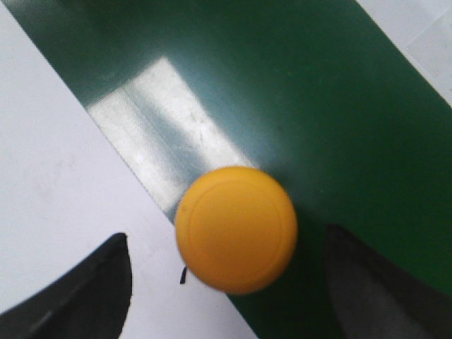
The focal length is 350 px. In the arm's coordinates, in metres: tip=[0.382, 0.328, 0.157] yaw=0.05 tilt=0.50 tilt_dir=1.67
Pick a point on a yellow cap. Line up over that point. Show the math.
Yellow cap: pixel (236, 229)
Spot straight below the gripper: (232, 256)
Error right in the image ≈ 0.001 m
Error up in the image ≈ 0.010 m
Image right, in the arm's axes = (cos(yaw), sin(yaw)) = (cos(0.05), sin(0.05)) = (0.999, 0.050)
Image up, in the arm's axes = (-sin(yaw), cos(yaw)) = (-0.050, 0.999)
Move = error right * image right + error up * image up = 0.001 * (0.999, 0.050) + 0.010 * (-0.050, 0.999) = (0.000, 0.010) m
Target = tip + move = (0.382, 0.328) + (0.000, 0.010) = (0.382, 0.338) m
Distance to move = sqrt(0.000^2 + 0.010^2) = 0.010 m
Already lined up (within 0.02 m)? 0.010 < 0.02, so yes
